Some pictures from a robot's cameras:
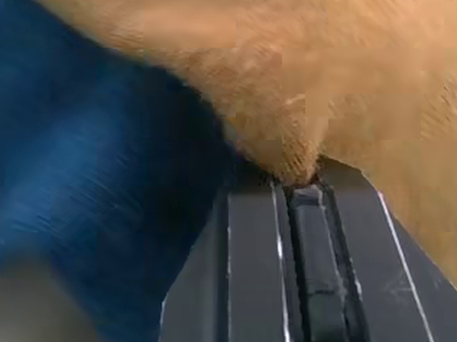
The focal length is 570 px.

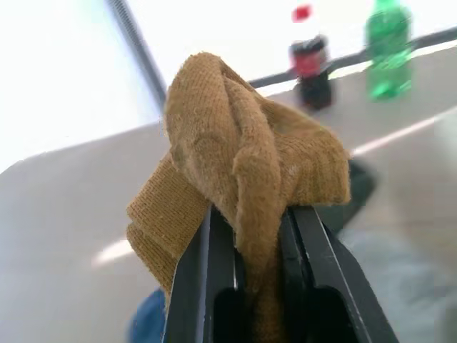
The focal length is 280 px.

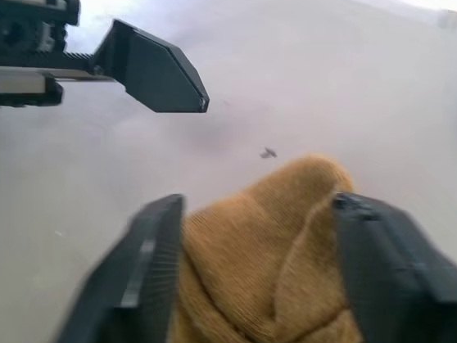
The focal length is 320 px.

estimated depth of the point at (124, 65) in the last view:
6.1in
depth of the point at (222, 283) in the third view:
4.2in
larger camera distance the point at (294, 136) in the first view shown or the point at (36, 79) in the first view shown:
the point at (36, 79) in the first view shown
